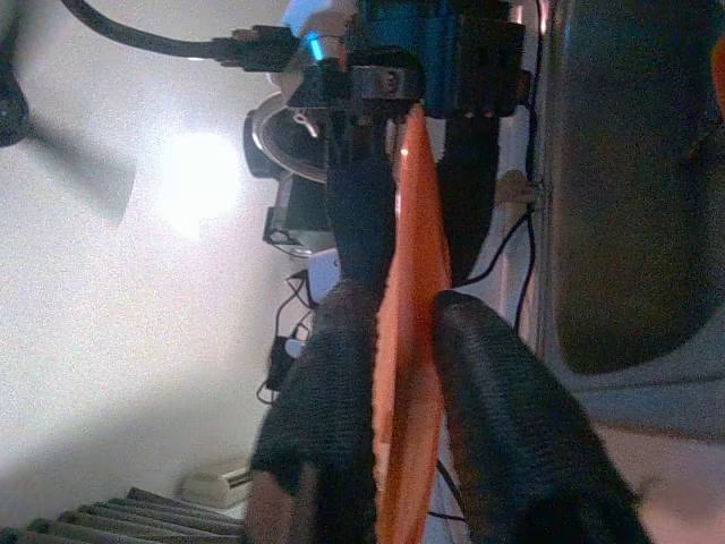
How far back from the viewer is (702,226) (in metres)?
0.459

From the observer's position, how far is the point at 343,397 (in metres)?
0.063

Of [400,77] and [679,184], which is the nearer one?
[400,77]

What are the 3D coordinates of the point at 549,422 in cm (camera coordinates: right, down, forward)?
(2.5, 2.0, 6.1)

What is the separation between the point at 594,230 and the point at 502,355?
47.2 centimetres

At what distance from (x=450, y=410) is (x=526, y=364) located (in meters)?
0.015

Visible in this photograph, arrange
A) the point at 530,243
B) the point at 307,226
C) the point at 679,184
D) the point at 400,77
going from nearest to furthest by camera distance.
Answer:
the point at 400,77 → the point at 679,184 → the point at 530,243 → the point at 307,226

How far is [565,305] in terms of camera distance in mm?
464

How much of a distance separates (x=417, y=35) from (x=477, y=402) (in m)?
0.126

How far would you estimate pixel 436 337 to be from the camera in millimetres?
88

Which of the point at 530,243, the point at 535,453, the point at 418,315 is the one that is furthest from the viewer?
the point at 530,243

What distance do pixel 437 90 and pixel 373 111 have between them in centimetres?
2.3

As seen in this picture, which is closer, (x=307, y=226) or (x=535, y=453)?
(x=535, y=453)

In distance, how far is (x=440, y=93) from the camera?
15.5cm

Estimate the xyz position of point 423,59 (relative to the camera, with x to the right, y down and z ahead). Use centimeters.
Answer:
(1.9, -7.0, 14.9)

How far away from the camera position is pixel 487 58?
0.155m

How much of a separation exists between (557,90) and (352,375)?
1.884 ft

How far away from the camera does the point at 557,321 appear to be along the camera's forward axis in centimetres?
45.9

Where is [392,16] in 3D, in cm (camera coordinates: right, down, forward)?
(0.9, -8.5, 14.9)

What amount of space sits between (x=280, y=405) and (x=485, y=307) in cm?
4.4

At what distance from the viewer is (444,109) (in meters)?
0.159

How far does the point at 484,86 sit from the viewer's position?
0.522 ft
